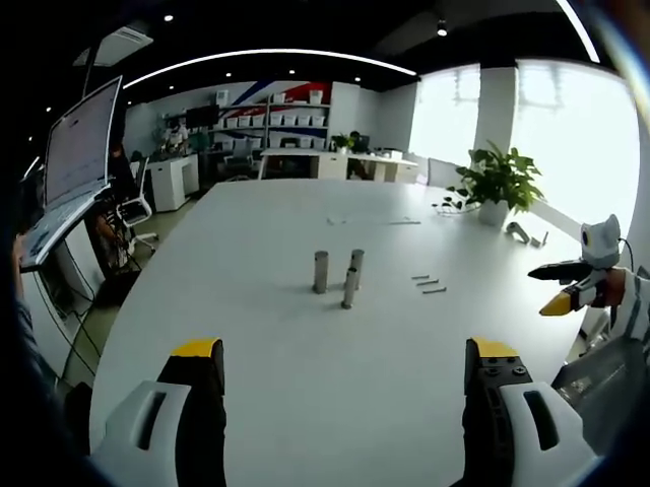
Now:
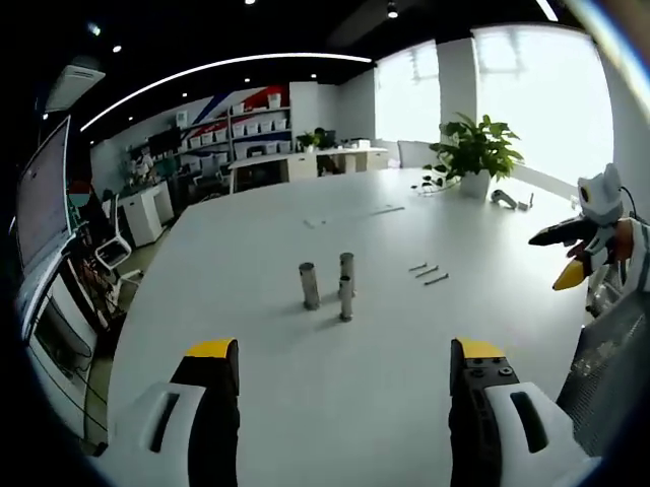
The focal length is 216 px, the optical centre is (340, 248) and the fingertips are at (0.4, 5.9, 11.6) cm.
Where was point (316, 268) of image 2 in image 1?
[329, 257]
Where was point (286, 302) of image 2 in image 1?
[296, 284]
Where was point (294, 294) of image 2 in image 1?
[304, 278]
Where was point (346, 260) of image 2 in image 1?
[357, 255]
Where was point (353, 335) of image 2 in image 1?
[351, 322]
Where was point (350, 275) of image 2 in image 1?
[358, 269]
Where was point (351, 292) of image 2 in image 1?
[356, 285]
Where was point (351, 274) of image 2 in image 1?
[359, 268]
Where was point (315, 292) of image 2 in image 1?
[324, 279]
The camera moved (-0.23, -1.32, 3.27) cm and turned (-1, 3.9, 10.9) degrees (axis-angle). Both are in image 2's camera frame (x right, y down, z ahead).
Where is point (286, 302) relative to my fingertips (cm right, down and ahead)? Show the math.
In image 1: (296, 284)
Lens distortion: too large to triangulate
Estimated depth ≈ 29.9 cm
Right of the camera ≈ -7.7 cm
Down from the camera ≈ 7.9 cm
From the fingertips = (right, down, depth) - fingertips = (-7.7, 7.9, 29.9) - (0.4, 5.9, 11.6) = (-8.1, 2.0, 18.3) cm
Between the fingers? no
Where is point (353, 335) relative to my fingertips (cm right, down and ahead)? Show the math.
In image 1: (351, 322)
Lens distortion: too large to triangulate
Estimated depth ≈ 24.7 cm
Right of the camera ≈ 1.6 cm
Down from the camera ≈ 10.6 cm
From the fingertips = (right, down, depth) - fingertips = (1.6, 10.6, 24.7) - (0.4, 5.9, 11.6) = (1.2, 4.7, 13.1) cm
Between the fingers? no
